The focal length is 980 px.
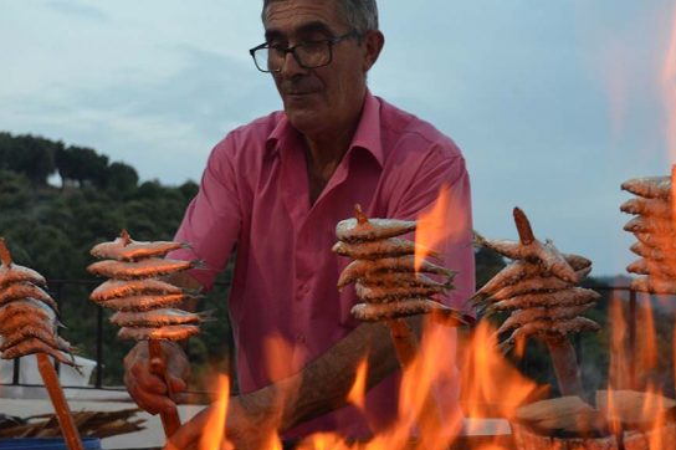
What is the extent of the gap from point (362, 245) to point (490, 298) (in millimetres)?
325

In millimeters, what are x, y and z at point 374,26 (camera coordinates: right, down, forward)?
(137, -743, 3685)

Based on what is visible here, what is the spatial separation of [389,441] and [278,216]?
1302 mm

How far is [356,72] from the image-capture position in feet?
11.8

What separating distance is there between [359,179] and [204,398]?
773 cm

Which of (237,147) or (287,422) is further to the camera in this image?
(237,147)

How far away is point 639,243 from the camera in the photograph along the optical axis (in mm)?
2031

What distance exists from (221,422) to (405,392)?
525mm

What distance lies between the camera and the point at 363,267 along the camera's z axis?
6.30ft

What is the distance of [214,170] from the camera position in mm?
3821

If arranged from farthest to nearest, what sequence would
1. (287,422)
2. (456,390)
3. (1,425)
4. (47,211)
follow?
(47,211)
(1,425)
(456,390)
(287,422)

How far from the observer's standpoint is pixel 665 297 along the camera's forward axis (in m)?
2.04

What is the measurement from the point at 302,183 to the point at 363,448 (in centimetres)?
135

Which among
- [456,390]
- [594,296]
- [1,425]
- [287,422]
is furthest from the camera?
[1,425]

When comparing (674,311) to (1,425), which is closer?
(674,311)

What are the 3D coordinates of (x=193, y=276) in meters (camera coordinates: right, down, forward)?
(-0.51, 0.18, 3.46)

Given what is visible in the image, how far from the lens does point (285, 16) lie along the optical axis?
337 centimetres

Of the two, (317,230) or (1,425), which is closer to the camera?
(317,230)

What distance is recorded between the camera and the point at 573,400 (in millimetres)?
2127

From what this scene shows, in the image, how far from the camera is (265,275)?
3.66m

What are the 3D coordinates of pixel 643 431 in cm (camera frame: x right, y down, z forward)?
(66, 45, 215)

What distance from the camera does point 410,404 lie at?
2.23m

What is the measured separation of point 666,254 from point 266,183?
1.95m
